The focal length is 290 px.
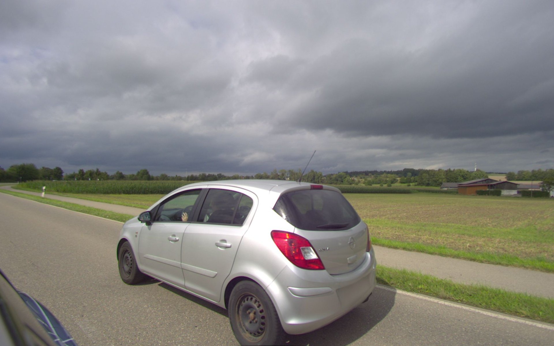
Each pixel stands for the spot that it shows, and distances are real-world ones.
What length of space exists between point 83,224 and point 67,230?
60.5 inches

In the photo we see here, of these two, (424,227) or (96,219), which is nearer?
(96,219)

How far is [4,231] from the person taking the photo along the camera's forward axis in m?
8.20

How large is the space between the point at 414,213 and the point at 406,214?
2.61 meters

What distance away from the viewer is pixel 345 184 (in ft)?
7.04

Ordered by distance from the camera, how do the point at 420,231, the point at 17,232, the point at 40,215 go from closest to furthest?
the point at 17,232, the point at 40,215, the point at 420,231

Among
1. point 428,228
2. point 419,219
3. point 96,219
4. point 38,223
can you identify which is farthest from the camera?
point 419,219

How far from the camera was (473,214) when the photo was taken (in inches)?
1137

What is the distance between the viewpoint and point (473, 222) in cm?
2143

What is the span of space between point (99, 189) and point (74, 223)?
49921mm

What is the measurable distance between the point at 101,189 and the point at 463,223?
55980mm

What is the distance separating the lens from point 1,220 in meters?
10.5

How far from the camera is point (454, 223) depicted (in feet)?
68.1

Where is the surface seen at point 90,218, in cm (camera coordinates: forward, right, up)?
(1147, -728, -178)

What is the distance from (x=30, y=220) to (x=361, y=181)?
42.3 ft

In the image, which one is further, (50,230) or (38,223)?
(38,223)

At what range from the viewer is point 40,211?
14.1 meters

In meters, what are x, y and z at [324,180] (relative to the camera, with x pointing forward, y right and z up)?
(2.28, 0.41, -0.07)

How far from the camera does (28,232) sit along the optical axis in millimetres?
7969

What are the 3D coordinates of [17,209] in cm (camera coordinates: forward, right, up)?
(1469, -1301, -187)

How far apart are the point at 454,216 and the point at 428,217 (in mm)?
3124

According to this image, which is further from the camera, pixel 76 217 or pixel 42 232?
pixel 76 217

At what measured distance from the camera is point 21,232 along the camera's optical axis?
315 inches
